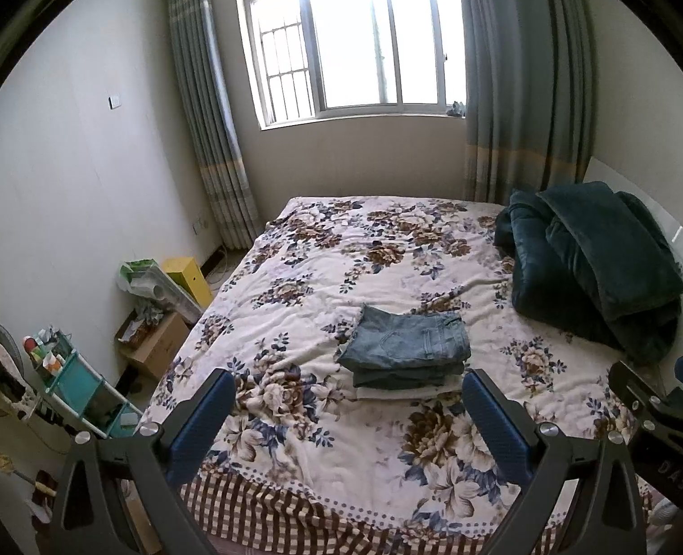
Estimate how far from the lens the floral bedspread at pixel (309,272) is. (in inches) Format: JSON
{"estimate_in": 44.4}
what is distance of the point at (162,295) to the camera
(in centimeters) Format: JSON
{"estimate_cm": 136.2}
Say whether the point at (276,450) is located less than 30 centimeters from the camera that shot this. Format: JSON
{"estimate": false}
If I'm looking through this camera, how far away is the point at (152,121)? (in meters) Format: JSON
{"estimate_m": 1.338}
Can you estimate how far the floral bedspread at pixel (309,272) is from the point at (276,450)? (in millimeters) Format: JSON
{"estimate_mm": 716}
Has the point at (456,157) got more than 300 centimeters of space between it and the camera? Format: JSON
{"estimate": false}
